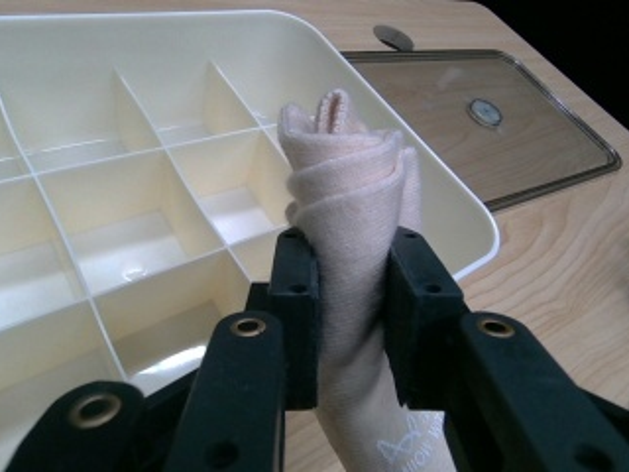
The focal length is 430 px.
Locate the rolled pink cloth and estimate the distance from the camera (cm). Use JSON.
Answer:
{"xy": [350, 185], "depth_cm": 8.5}

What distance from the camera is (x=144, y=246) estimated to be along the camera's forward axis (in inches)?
8.73

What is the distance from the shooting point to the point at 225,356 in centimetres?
6.2

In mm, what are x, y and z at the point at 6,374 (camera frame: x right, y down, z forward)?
(-118, 53, 158)

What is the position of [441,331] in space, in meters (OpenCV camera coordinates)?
(0.022, 0.017, 0.076)

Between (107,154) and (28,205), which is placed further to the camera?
(107,154)

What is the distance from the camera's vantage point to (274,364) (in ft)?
0.20

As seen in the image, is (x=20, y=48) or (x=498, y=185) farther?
(x=498, y=185)

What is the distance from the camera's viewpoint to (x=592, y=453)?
1.86 inches

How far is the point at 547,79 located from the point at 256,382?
60.9 centimetres

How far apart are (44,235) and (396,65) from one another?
35.9 centimetres

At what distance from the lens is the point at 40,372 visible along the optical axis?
0.17 metres

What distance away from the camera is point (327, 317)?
0.304ft

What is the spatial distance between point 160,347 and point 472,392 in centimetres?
16.3

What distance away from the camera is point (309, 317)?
0.248ft

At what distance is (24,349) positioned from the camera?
0.15 metres

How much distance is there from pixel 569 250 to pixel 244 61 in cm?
28.9
